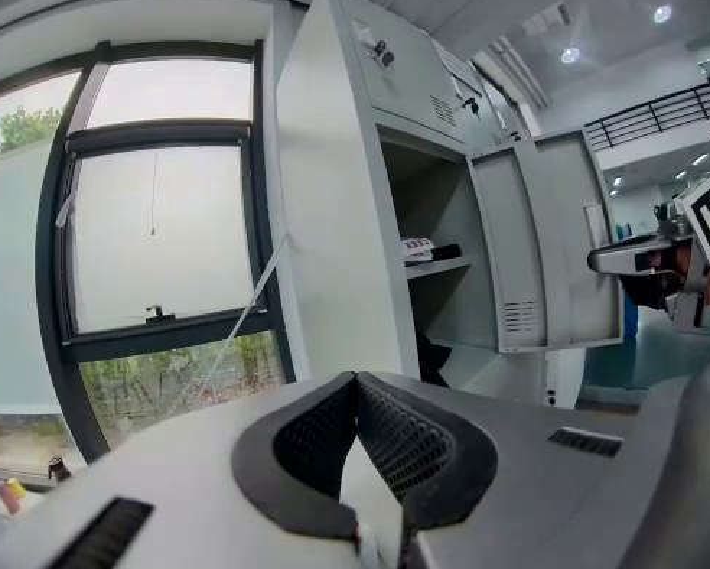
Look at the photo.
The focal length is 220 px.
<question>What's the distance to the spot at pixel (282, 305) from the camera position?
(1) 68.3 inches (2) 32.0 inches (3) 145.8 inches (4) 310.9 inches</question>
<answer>2</answer>
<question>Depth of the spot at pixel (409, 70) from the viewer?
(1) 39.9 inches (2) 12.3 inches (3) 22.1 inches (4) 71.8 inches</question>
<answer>2</answer>
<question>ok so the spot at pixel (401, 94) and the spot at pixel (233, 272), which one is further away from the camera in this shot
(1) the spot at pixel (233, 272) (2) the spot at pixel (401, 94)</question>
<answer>1</answer>
